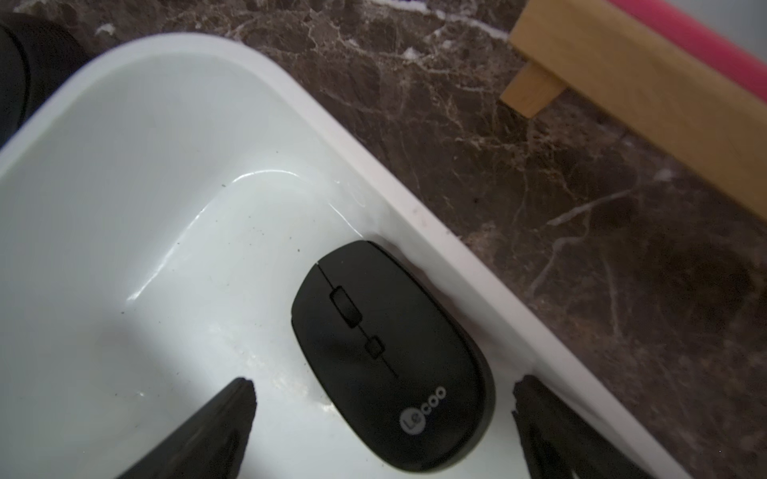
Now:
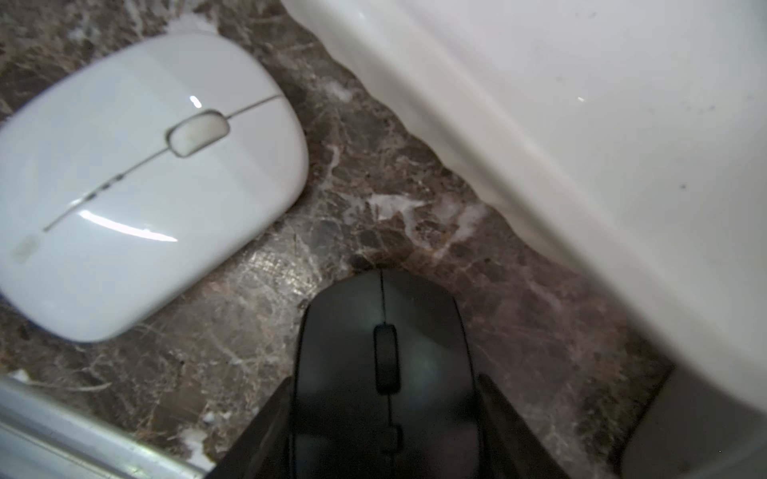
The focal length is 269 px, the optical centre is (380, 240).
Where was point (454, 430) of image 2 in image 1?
moved
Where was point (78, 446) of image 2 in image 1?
out of view
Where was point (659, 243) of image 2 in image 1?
out of view
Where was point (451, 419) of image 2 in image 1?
moved
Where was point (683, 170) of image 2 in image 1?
out of view
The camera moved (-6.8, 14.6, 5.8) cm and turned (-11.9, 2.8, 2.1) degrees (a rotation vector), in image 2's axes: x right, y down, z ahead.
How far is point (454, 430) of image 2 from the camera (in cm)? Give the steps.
Same point in image 1: it moved, so can't triangulate
Depth by eye ≈ 7.0 cm
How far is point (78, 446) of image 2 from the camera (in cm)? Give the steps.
Same point in image 1: out of view, so can't triangulate
Depth by eye ≈ 11.1 cm
